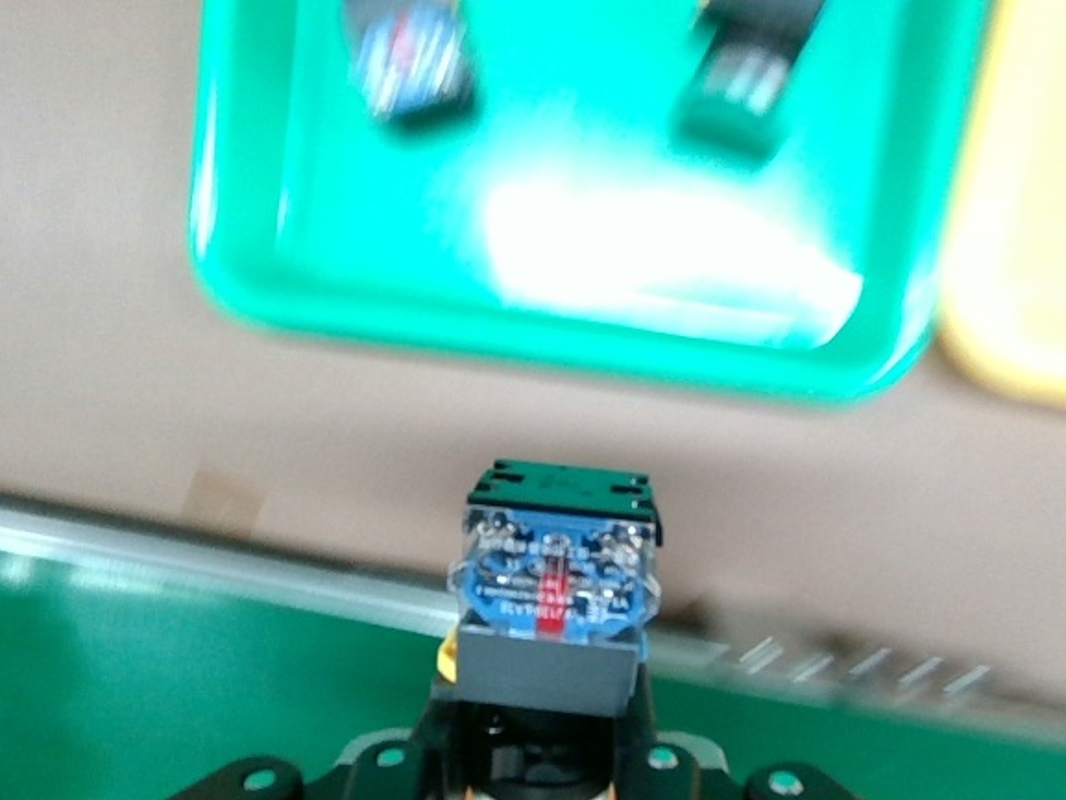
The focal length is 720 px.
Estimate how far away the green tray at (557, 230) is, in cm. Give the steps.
True size ~ 25.3 cm
Edge pixels: (191, 200), (944, 200)
Apparent size = 944 - 191 = 753 px
Depth = focal length * true size / apparent size = 720 * 25.3 / 753 = 24.2 cm
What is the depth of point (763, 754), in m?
0.203
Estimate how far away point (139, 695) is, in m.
0.215
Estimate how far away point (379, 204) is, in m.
0.264
